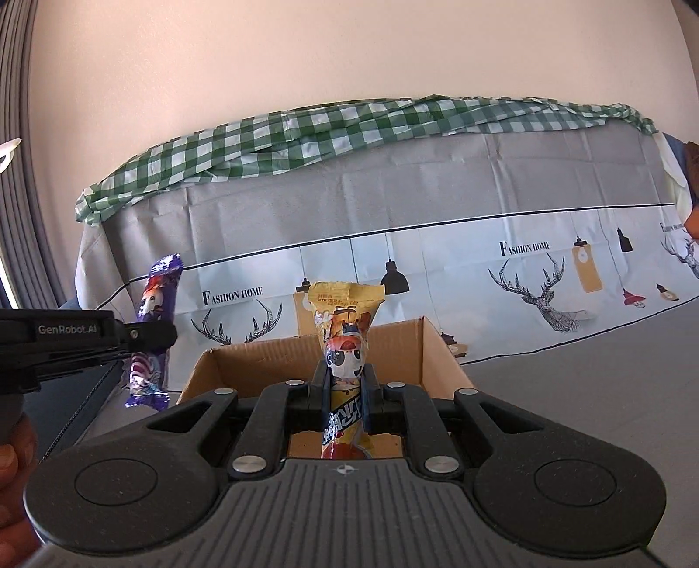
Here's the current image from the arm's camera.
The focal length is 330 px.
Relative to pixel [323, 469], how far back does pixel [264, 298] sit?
Approximately 588 mm.
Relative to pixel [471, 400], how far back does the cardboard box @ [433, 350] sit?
Approximately 278 mm.
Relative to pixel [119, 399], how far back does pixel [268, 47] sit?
Approximately 155 mm.
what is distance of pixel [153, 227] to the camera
Close to 602 mm.
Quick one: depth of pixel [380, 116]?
The depth is 593 mm.
